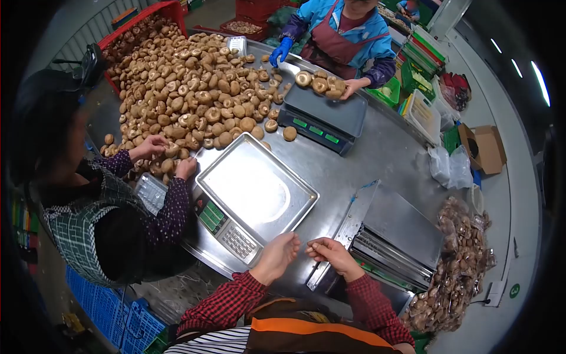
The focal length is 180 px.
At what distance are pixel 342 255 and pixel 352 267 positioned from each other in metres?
0.040

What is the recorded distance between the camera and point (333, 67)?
2.786ft

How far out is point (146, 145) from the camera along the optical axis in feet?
1.619

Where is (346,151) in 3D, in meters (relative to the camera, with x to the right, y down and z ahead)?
(0.272, -0.085, 0.728)

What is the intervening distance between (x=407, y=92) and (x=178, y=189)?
7.899ft

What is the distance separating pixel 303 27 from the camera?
0.754 metres

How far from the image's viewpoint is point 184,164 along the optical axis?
57.1cm

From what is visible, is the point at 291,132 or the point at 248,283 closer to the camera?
the point at 248,283

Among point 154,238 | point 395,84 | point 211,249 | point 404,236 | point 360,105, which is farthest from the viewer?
point 395,84

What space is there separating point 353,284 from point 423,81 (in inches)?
99.60

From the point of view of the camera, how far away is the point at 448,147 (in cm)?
113.9

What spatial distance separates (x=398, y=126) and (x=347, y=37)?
569 mm

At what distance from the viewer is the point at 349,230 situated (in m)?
0.556

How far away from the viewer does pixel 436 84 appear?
1564 millimetres

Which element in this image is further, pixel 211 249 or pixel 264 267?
pixel 211 249

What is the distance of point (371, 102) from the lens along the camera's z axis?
2.938 feet

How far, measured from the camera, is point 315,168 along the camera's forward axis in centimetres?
73.7

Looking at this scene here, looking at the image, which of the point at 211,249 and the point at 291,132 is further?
the point at 291,132

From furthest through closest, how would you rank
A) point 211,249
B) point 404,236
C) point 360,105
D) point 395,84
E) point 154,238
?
point 395,84
point 360,105
point 211,249
point 404,236
point 154,238

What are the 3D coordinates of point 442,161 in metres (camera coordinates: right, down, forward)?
(0.957, -0.061, 0.759)

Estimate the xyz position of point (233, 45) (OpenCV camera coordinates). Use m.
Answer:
(-0.299, -0.773, 0.888)

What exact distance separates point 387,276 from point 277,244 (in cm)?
46.8

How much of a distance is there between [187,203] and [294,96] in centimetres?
56.3
